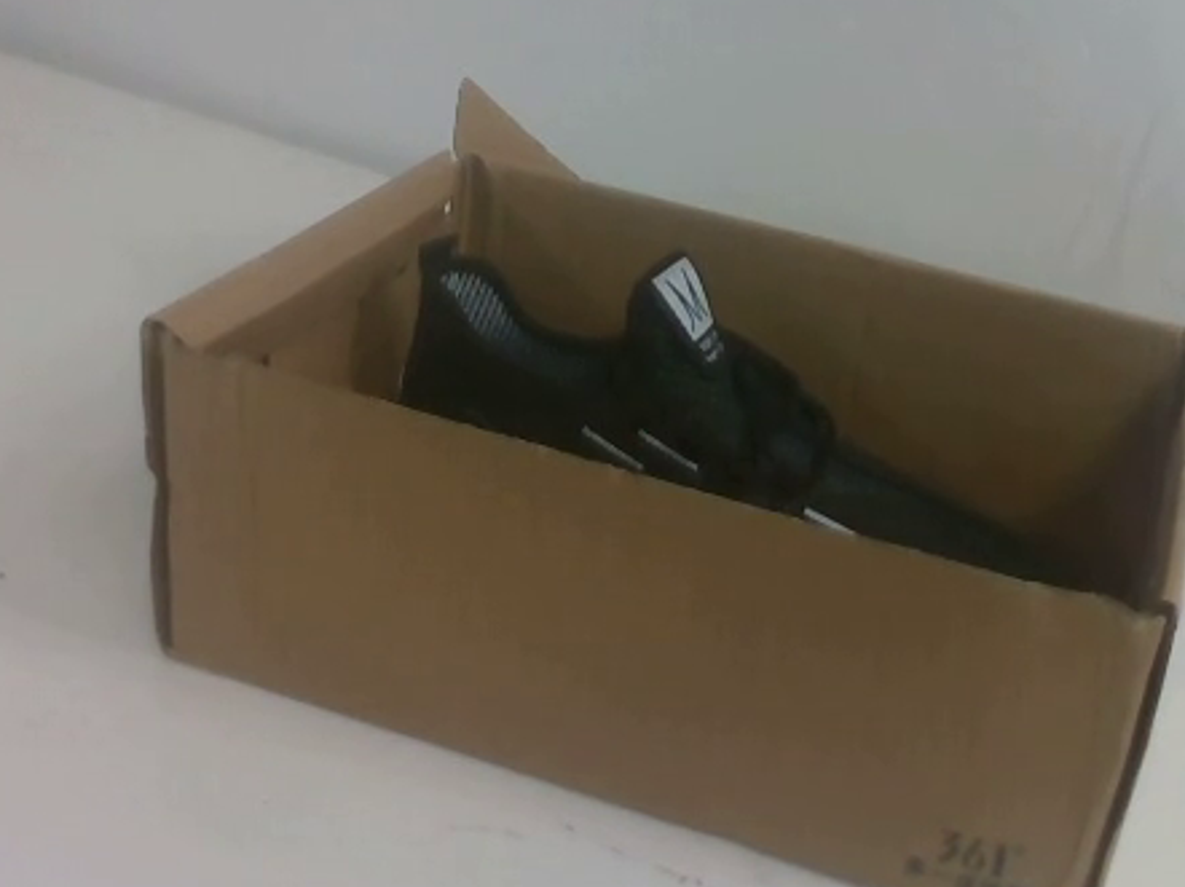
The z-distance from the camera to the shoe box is 49 centimetres.
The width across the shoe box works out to 32 centimetres.
